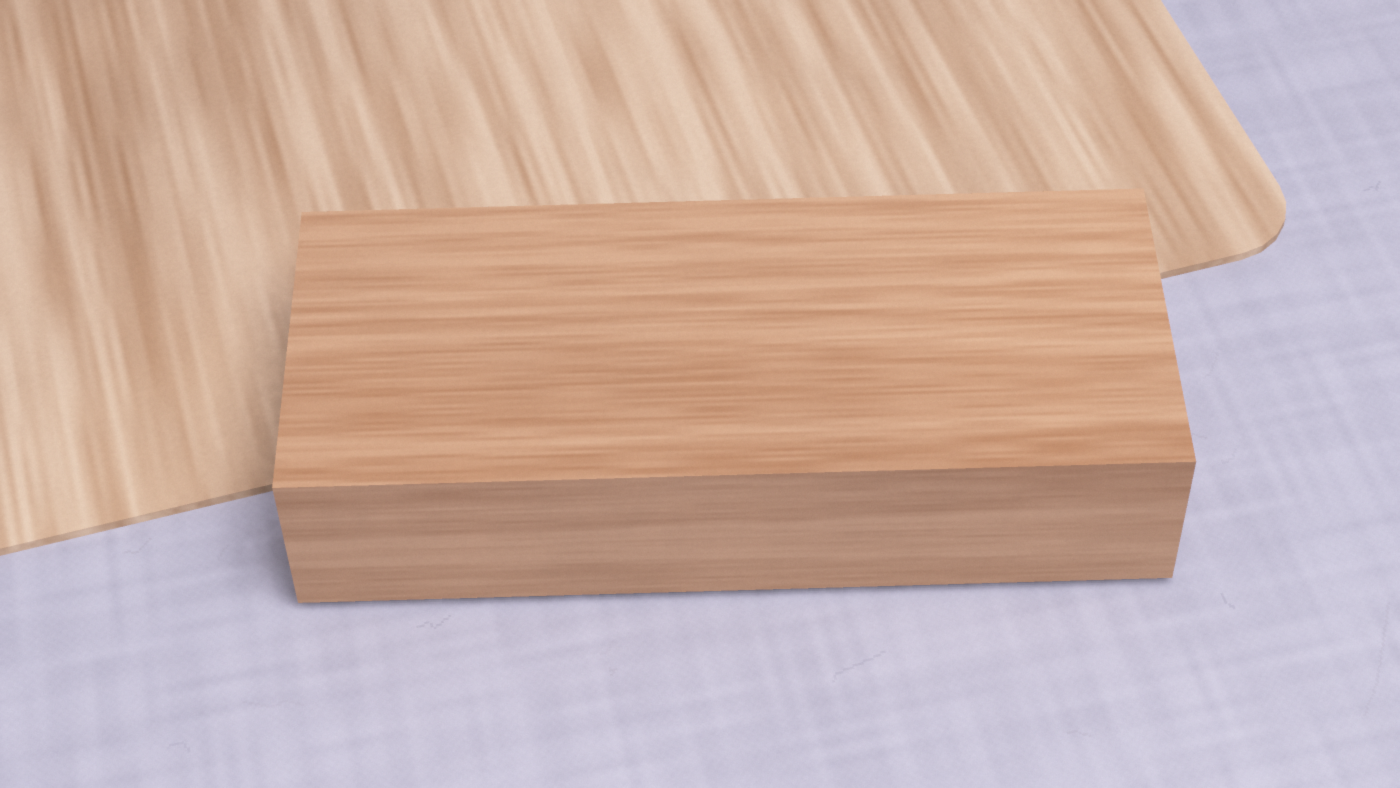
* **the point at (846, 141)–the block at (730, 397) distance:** 7.9 cm
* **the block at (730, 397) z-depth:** 33.2 cm
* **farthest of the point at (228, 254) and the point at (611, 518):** The point at (228, 254)
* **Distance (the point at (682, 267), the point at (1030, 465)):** 5.6 cm
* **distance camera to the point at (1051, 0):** 41.9 cm
